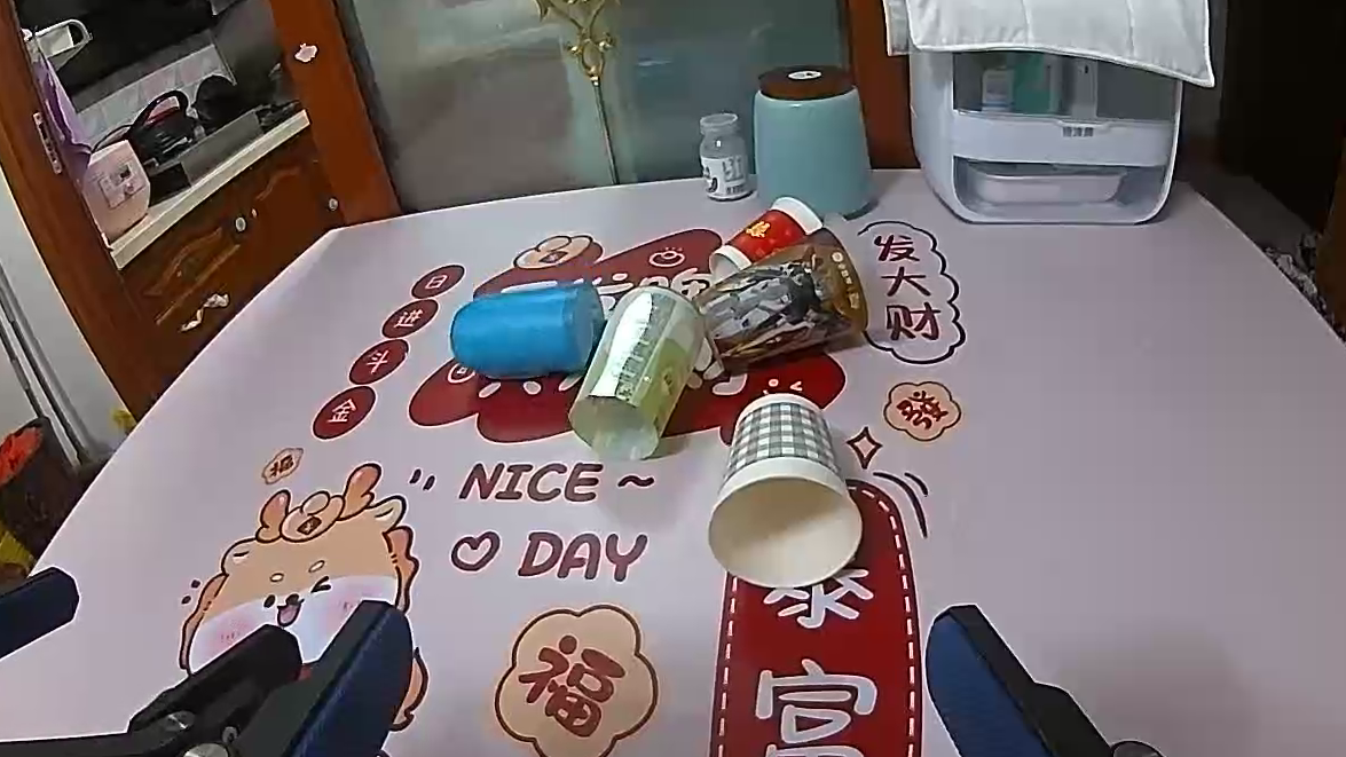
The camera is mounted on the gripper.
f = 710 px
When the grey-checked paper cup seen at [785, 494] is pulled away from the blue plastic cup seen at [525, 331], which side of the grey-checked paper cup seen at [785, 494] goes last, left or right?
left
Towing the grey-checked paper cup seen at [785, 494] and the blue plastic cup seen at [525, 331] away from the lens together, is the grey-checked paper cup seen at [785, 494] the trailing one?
yes
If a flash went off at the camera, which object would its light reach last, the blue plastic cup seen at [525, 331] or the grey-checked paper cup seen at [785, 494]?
the blue plastic cup
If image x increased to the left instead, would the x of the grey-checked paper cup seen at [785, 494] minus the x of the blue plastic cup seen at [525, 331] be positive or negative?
negative
